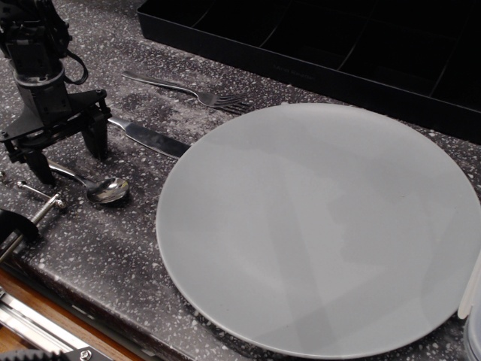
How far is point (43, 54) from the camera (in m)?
0.350
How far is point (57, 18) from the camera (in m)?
0.356
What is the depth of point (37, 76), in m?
0.365
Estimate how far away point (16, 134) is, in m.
0.391
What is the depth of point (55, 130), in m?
0.421
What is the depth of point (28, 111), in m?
0.410
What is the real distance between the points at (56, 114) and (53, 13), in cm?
8.8
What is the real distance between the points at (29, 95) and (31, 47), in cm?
5.0
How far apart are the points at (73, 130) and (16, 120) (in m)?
0.049
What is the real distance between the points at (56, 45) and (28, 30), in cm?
2.4
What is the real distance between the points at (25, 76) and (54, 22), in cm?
5.0
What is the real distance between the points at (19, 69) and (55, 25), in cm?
4.5
